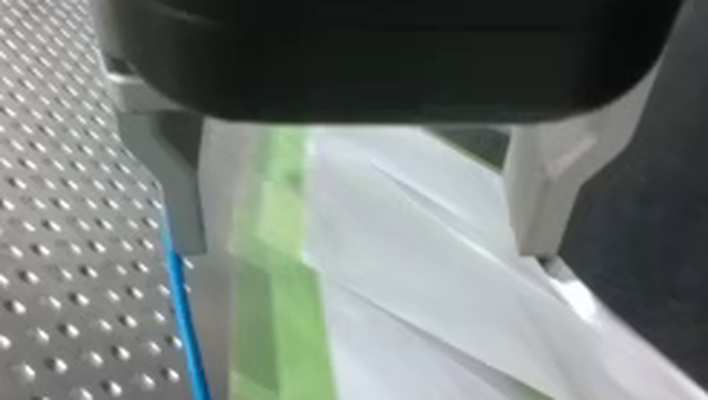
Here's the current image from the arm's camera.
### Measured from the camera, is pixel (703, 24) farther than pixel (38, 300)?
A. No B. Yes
B

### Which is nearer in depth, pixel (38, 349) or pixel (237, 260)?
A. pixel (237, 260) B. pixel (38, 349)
B

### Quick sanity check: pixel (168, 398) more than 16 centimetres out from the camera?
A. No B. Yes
B

